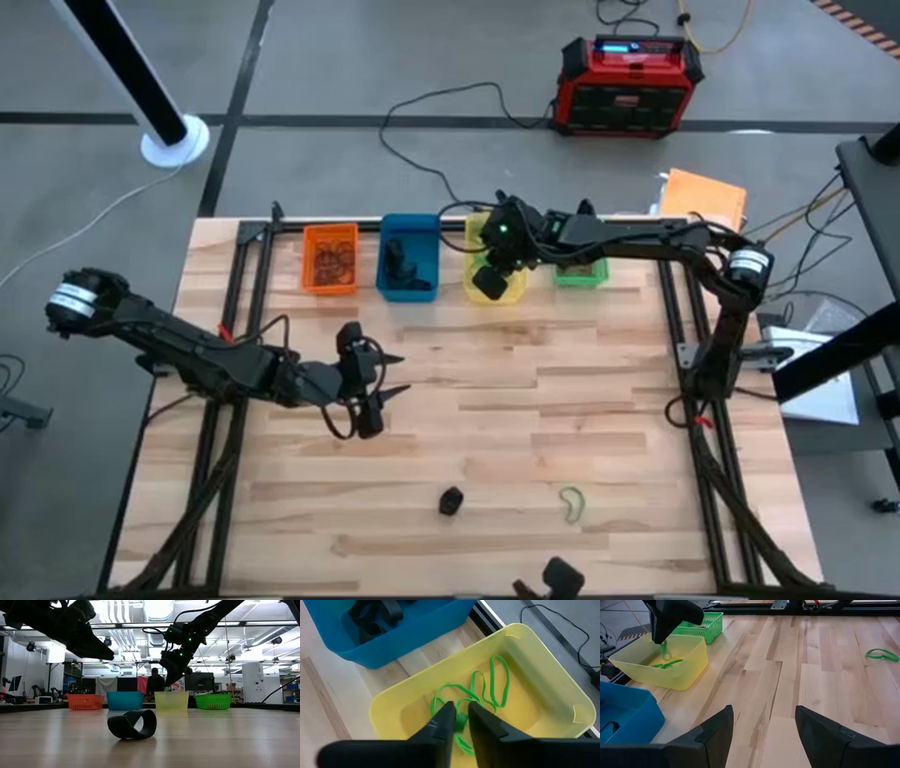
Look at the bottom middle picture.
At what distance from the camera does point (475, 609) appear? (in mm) 222 mm
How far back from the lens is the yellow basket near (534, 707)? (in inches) 8.0 in
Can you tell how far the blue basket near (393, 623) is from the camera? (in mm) 213 mm
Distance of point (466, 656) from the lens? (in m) 0.166 m
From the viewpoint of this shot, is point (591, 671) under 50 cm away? no
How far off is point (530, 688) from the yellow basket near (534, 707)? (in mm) 26 mm
